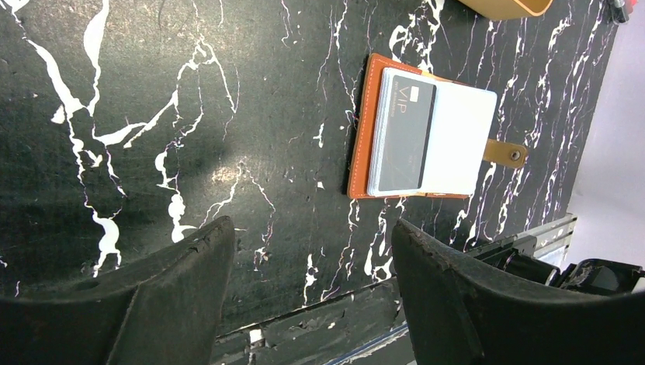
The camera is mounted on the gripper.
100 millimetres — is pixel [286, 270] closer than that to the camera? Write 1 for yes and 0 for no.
0
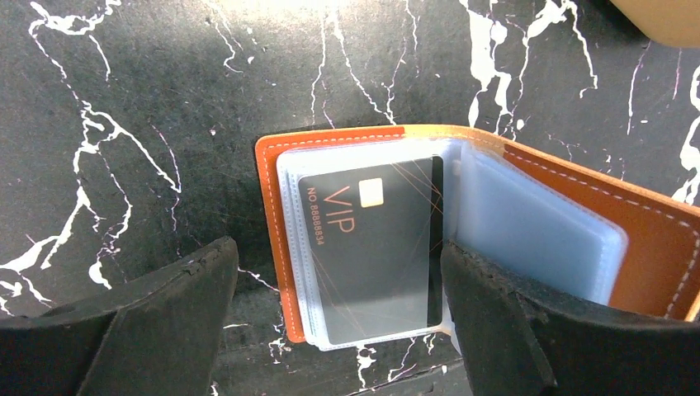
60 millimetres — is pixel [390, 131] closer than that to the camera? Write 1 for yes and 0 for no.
0
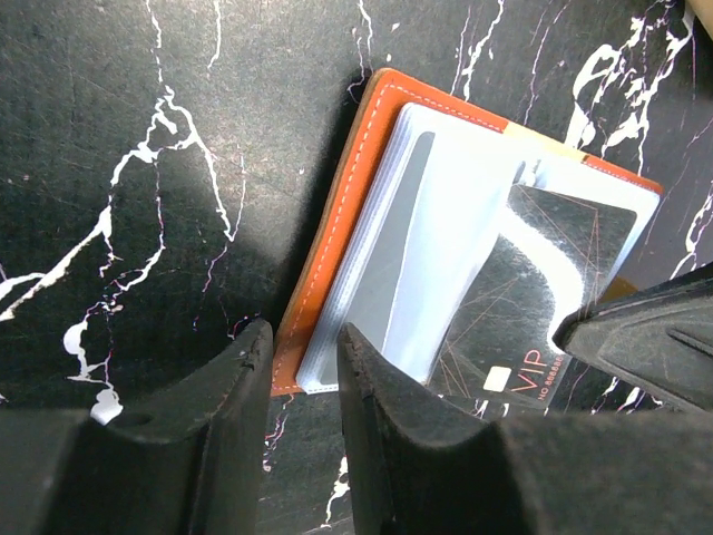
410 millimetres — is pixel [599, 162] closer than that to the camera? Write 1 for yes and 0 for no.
1
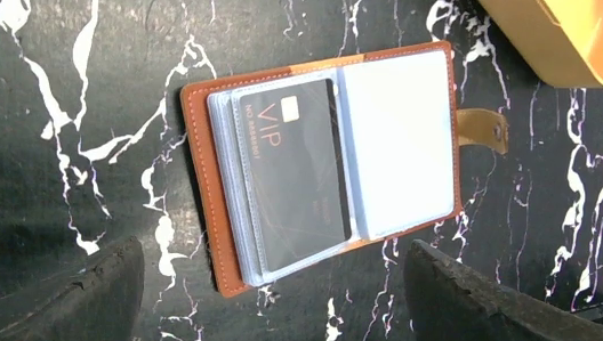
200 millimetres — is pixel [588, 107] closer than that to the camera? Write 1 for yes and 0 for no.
0
